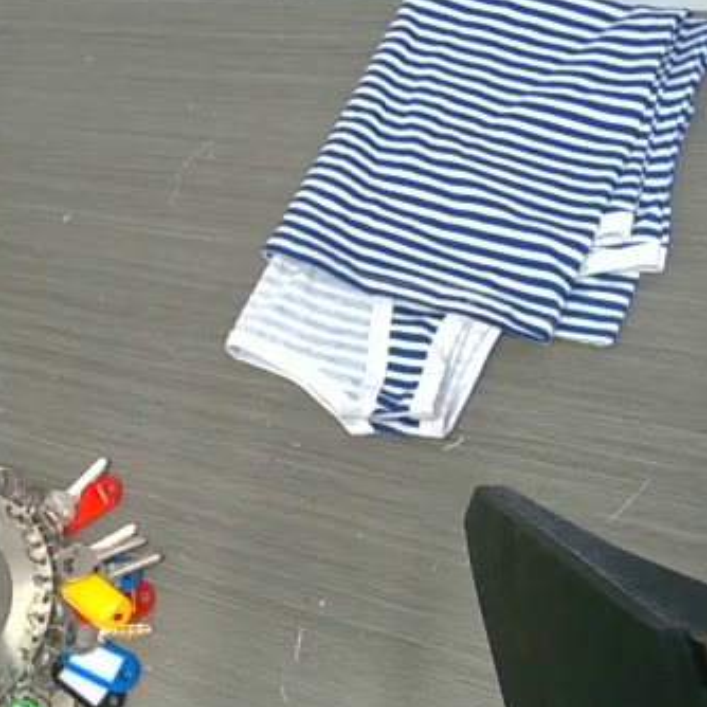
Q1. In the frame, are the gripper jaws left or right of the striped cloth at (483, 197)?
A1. left

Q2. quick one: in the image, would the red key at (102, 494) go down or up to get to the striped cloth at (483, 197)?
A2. up

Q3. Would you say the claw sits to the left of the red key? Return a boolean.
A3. False

